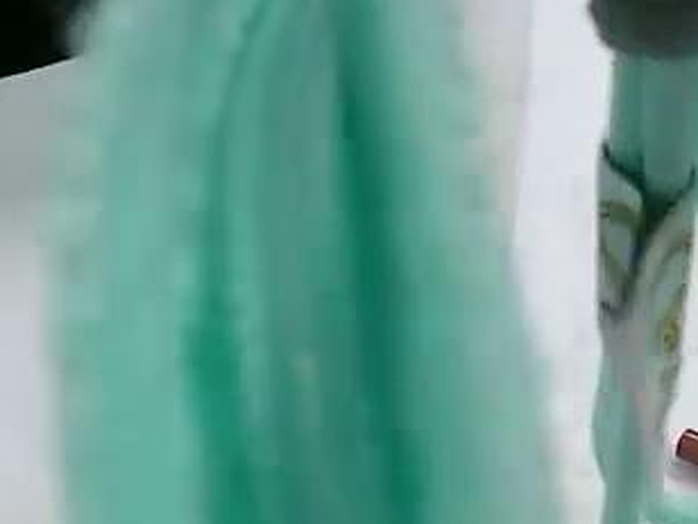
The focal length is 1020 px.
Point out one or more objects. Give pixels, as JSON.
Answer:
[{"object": "pouch", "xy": [318, 413]}]

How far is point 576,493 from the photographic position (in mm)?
276

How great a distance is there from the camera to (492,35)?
459 millimetres

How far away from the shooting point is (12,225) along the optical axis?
1.265 ft

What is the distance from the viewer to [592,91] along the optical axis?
0.419m

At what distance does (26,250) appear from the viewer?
14.79 inches

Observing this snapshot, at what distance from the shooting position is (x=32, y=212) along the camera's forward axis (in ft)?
1.283

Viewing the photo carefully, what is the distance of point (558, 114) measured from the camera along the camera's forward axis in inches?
16.12

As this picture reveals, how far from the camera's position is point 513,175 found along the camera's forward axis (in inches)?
15.19
